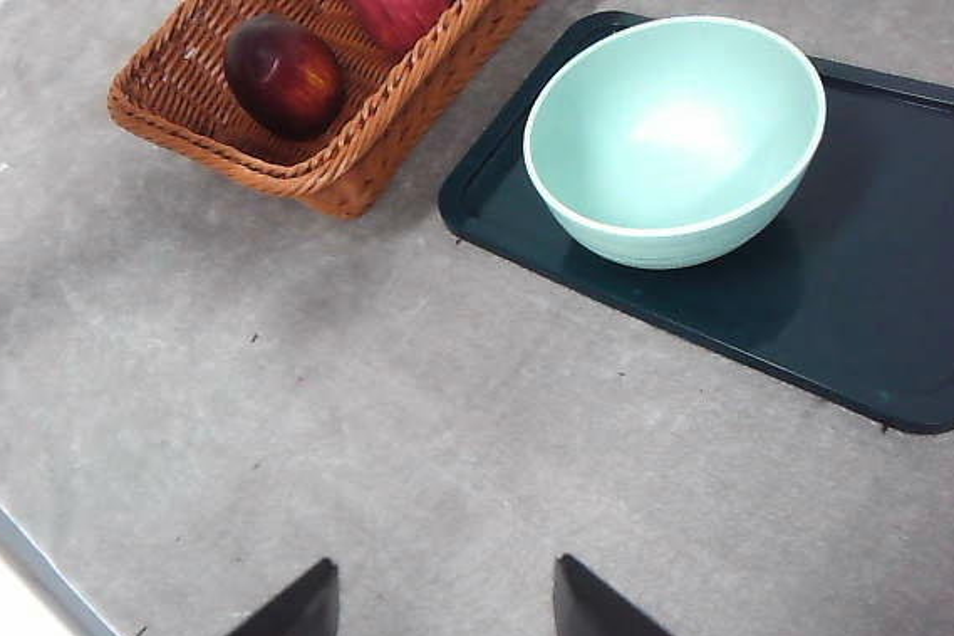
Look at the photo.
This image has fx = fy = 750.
If you faced the camera, which of your ears, left or right, would be farther from the dark tray at (840, 302)?
(A) left
(B) right
B

Would turning the camera to the right make the teal bowl at (669, 141) drift toward the edge of the frame?
(A) no
(B) yes
A

